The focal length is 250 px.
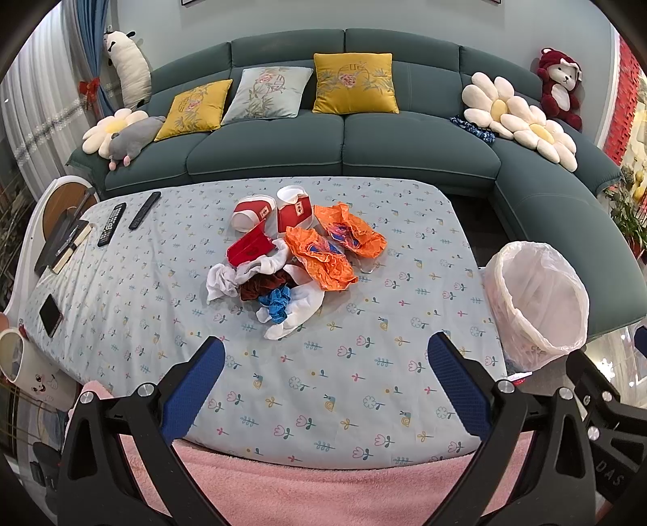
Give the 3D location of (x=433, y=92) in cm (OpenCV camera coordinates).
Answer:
(62.1, -97.0, 106.9)

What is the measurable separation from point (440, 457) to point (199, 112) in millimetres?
1590

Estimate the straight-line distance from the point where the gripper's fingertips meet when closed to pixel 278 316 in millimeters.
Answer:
179

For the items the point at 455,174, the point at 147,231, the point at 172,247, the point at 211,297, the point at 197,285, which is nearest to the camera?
the point at 211,297

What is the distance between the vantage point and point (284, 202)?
403mm

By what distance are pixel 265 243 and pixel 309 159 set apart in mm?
603

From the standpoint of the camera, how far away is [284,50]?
41.57 inches

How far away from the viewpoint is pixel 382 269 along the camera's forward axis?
404mm

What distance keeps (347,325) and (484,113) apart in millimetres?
1449

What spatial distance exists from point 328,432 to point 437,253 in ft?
1.128

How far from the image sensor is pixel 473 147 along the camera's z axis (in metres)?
0.846

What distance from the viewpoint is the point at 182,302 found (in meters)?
0.373

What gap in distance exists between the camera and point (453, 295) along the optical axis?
363 mm

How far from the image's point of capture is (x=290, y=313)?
0.327 metres

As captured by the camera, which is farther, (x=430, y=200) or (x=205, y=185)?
(x=205, y=185)

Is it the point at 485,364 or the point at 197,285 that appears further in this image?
the point at 197,285

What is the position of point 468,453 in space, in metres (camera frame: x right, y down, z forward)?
(0.187, 0.249, 0.211)

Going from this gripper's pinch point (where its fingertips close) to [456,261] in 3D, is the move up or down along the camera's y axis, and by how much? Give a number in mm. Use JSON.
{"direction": "up", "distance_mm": 37}

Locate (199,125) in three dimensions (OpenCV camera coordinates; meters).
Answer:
(-0.665, -0.734, 1.066)

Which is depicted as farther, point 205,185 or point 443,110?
point 443,110

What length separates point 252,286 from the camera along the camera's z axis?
13.59 inches

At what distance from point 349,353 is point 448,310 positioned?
0.167 m

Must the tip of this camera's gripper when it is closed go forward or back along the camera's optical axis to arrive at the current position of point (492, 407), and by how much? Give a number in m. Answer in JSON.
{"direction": "back", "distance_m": 0.073}

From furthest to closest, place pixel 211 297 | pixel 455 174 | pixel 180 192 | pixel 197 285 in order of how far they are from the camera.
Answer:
pixel 455 174 > pixel 180 192 > pixel 197 285 > pixel 211 297

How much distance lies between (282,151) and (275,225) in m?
0.560

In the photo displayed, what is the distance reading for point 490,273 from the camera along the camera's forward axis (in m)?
0.368

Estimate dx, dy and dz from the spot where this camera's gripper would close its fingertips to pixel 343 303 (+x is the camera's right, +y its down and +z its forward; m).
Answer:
(0.028, 0.025, 0.236)
